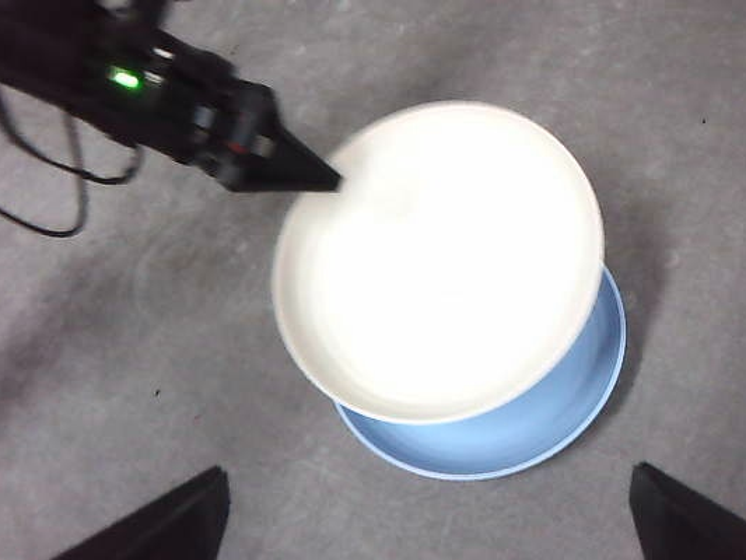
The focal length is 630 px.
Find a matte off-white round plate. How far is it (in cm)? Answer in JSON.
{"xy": [435, 283], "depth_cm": 38.1}
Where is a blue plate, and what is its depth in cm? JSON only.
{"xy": [494, 444], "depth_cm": 39.8}
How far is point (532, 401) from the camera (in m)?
0.408
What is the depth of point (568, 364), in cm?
41.3
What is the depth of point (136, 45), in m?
0.302
